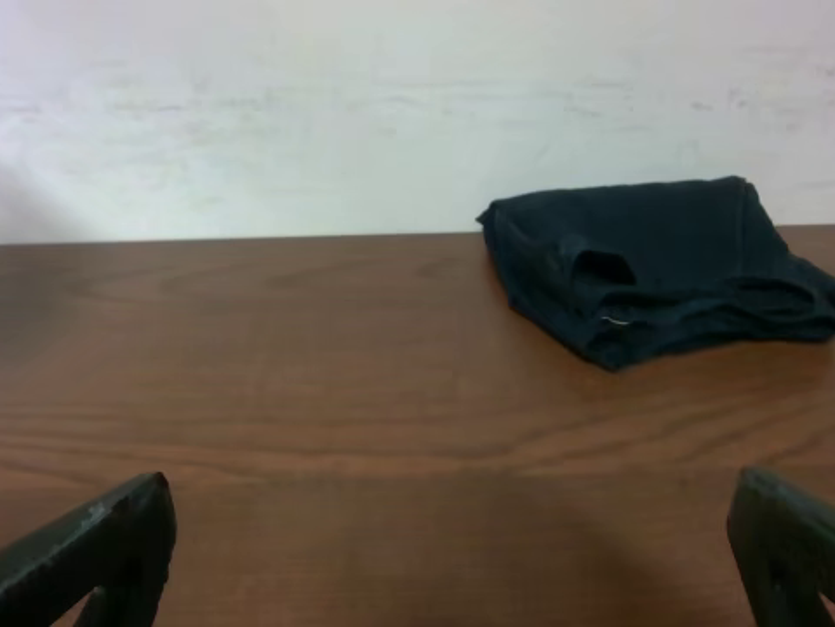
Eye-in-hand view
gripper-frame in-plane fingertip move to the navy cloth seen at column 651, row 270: 6.5 inches to the right, 3.6 inches down
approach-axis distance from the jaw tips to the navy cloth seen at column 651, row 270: 14.4 inches
